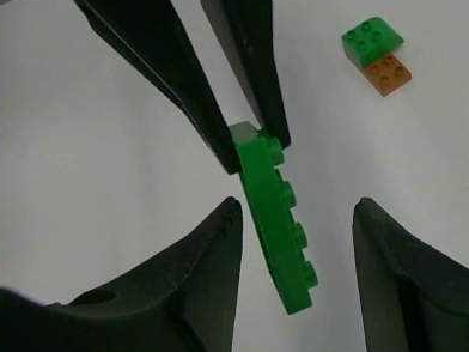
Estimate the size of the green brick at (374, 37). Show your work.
Real size ~ 4.5 cm
Edge pixels: (347, 53), (391, 29)
Apparent size = sqrt((391 - 347)**2 + (53 - 29)**2) = 50 px
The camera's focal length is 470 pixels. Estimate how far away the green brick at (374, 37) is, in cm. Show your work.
Depth = focal length * real size / apparent size = 470 * 4.5 / 50 = 42.3 cm
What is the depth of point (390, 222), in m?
0.122
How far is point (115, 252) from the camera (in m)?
0.407
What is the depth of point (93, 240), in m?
0.418
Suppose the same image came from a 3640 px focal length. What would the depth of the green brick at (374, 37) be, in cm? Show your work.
Depth = focal length * real size / apparent size = 3640 * 4.5 / 50 = 327.6 cm
